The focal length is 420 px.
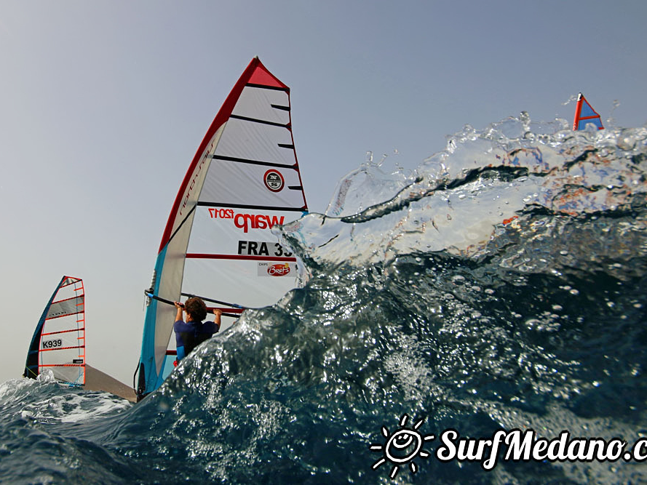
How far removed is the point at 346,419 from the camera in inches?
49.1

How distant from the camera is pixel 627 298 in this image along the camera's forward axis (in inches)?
52.1

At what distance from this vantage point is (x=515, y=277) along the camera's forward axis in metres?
1.51

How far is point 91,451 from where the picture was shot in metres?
1.16

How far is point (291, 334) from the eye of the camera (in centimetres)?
162

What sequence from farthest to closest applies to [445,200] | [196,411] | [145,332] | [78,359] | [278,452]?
1. [78,359]
2. [145,332]
3. [445,200]
4. [196,411]
5. [278,452]

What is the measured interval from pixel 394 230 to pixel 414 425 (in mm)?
790

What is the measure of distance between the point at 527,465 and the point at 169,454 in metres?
0.95

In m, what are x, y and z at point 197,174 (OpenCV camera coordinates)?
(-1.53, -0.82, 5.16)

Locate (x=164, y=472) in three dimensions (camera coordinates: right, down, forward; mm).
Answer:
(-402, 583, 1078)

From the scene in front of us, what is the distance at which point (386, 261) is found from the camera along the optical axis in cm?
170

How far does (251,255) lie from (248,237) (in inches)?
9.0

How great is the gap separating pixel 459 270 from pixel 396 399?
0.57 m

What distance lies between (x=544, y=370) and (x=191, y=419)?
1113 millimetres

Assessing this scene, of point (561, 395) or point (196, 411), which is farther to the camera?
point (196, 411)

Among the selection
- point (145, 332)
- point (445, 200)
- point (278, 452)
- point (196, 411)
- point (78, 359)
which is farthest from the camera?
point (78, 359)

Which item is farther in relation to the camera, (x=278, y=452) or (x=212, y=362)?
(x=212, y=362)

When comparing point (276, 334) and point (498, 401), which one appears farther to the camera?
point (276, 334)

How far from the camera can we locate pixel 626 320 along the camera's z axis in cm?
128

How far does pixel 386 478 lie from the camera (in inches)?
40.2

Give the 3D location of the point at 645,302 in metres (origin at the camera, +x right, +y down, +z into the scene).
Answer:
(1.02, 0.19, 1.29)

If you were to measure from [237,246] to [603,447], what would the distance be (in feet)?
14.9

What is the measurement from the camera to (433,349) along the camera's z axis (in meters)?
1.40
